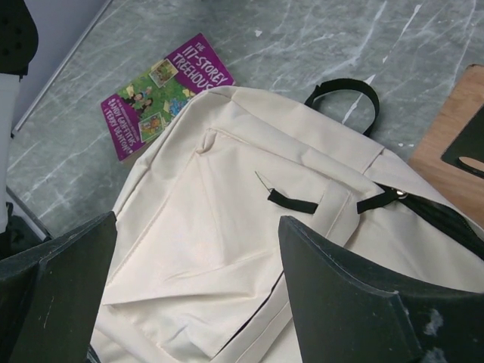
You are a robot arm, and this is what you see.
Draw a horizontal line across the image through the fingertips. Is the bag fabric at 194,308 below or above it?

Below

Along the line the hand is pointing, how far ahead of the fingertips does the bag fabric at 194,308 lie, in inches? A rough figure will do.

1 in

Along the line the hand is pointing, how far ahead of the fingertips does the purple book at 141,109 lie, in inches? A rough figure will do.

12 in

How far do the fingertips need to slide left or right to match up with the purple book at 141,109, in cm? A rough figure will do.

Left: 10 cm

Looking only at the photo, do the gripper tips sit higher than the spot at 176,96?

No

